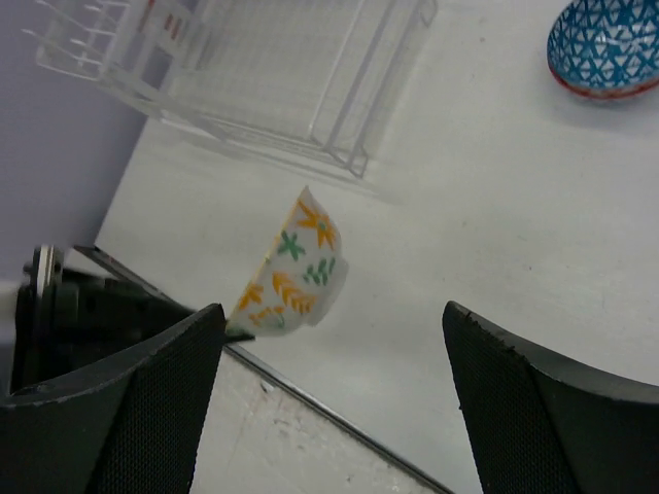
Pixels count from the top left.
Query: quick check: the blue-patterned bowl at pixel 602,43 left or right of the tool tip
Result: Right.
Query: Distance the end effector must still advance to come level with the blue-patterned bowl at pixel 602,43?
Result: Approx. 342 millimeters.
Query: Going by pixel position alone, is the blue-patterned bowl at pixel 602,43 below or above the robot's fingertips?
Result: Above.
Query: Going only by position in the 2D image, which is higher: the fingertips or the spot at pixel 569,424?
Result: The fingertips.
